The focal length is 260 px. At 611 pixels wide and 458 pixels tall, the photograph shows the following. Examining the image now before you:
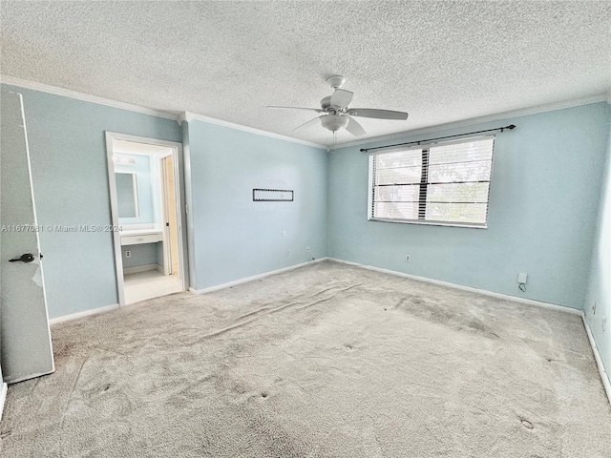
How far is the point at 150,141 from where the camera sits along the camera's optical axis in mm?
3242

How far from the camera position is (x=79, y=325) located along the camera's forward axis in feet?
8.78

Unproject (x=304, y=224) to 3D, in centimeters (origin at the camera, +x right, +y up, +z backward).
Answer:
(-3, 9, -509)

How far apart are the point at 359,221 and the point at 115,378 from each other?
417 cm

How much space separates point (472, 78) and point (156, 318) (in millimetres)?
4001

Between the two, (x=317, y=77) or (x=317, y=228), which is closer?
(x=317, y=77)

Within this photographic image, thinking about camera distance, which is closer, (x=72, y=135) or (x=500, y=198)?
(x=72, y=135)

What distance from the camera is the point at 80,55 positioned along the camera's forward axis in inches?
77.4

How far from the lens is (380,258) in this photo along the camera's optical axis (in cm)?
475

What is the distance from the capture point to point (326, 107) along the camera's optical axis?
2387 millimetres

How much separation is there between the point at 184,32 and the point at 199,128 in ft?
6.16

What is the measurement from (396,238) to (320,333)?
8.52ft

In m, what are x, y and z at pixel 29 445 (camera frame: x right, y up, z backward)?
(-1.47, -1.15, -1.36)

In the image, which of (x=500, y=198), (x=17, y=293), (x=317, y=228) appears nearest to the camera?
(x=17, y=293)

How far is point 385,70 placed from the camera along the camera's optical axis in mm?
2172

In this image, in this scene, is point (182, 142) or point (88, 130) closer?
point (88, 130)

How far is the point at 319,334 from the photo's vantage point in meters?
2.54

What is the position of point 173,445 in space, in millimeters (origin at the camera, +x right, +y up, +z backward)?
(-709, -1159, -1374)

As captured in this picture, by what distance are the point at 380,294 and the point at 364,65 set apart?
2783mm

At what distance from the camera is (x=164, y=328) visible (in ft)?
8.66

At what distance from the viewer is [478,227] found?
3609 mm

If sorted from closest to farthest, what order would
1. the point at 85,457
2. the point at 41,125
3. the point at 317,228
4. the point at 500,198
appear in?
the point at 85,457
the point at 41,125
the point at 500,198
the point at 317,228

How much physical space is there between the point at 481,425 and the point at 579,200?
2889 millimetres
